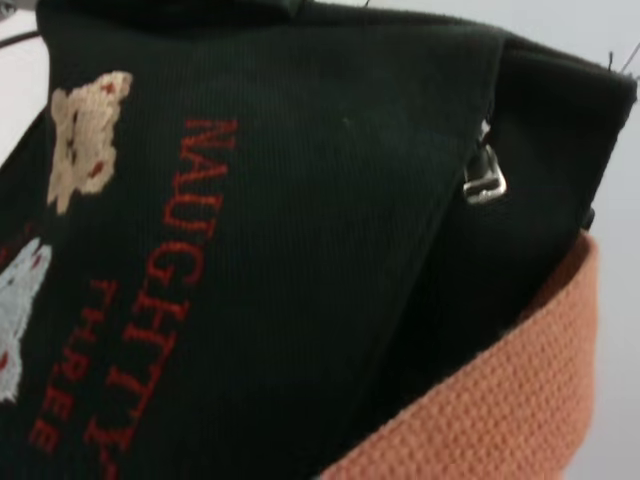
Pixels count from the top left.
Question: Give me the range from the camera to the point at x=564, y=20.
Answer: 59.1 cm.

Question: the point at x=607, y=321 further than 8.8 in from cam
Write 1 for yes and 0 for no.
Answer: 1

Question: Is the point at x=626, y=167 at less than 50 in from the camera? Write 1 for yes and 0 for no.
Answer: 1

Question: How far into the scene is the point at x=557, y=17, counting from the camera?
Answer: 59.5 cm.

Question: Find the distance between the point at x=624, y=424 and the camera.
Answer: 45.6 cm.

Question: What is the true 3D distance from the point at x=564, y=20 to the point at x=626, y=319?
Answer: 29.5 cm.

